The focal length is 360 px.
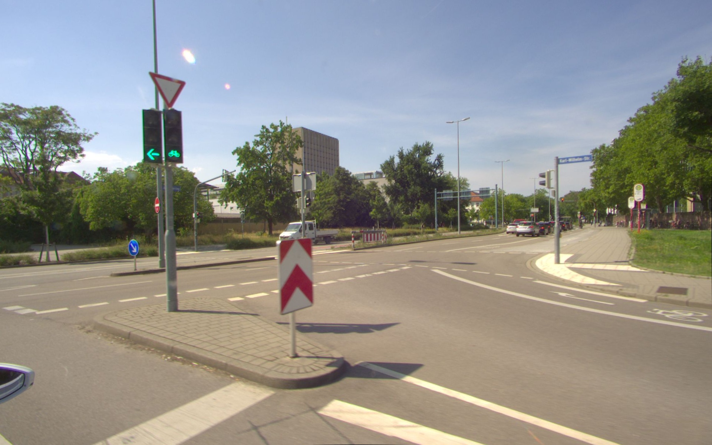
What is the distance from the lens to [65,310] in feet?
22.2

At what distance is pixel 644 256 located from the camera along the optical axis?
12.8 m

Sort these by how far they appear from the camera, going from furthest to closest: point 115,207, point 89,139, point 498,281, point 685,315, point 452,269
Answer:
point 89,139 → point 115,207 → point 452,269 → point 498,281 → point 685,315

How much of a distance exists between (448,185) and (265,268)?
6777cm

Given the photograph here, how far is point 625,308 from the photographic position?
700 centimetres

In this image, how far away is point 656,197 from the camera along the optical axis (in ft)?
186

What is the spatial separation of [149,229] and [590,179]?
2425 inches

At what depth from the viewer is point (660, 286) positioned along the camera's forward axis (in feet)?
28.5

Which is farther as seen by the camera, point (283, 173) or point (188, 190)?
point (283, 173)

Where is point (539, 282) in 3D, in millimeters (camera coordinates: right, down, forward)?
(4948, 1365, 9834)

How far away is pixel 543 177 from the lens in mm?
12513

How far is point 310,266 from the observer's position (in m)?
4.14

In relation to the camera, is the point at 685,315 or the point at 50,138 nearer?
the point at 685,315

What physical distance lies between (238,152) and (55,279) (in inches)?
1491

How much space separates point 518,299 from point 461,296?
1144 millimetres

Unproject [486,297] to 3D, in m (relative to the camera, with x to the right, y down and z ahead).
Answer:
(2.79, 1.40, 7.80)

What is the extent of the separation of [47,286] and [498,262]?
14.4m

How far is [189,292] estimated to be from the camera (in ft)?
27.8

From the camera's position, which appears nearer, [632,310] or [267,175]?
[632,310]

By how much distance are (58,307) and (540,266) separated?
42.6 ft

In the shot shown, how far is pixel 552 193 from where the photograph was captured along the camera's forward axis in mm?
12308

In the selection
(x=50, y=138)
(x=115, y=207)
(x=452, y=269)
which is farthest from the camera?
(x=50, y=138)

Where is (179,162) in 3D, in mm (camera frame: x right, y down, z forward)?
(-2810, -1020, 5790)
